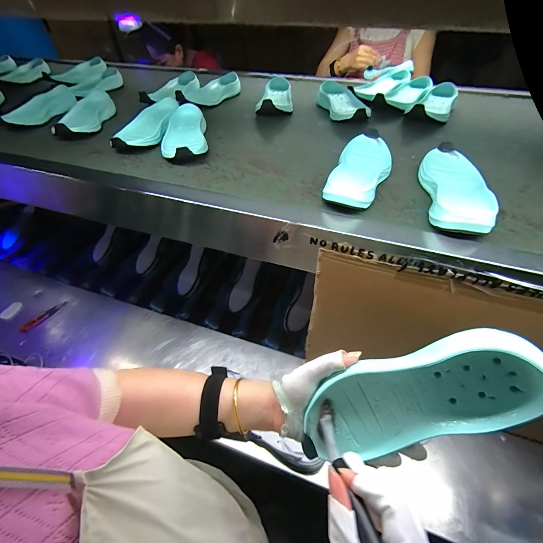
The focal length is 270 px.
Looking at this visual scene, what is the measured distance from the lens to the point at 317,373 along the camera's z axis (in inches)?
11.56

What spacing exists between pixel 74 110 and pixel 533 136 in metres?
1.041

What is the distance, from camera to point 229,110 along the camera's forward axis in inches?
29.32

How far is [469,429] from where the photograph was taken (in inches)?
9.00

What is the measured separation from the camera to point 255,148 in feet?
1.805

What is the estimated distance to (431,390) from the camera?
0.817ft

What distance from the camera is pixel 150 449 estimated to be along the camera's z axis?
22.0cm

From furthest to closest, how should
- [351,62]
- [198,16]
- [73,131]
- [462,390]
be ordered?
[351,62]
[73,131]
[462,390]
[198,16]

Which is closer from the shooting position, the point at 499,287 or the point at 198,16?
the point at 198,16

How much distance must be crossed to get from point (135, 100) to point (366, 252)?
0.708 metres

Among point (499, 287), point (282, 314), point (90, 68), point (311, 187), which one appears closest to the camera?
point (499, 287)

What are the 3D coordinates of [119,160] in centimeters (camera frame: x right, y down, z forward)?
(-30.5, -22.3, 54.8)

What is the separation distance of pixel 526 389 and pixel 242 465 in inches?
20.61

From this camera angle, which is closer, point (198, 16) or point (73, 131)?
point (198, 16)

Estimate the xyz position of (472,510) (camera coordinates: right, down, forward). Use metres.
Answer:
(0.360, 0.427, 0.490)

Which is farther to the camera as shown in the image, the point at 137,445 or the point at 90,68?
the point at 90,68

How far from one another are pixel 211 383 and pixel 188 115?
573mm

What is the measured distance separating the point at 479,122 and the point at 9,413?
0.906 m

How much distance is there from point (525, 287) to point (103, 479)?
1.513 ft

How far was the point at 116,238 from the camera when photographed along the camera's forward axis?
971 millimetres

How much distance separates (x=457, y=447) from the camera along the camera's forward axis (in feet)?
1.814

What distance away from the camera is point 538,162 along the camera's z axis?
1.670 feet

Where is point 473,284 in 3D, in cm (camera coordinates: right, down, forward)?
(25.9, 1.6, 35.0)
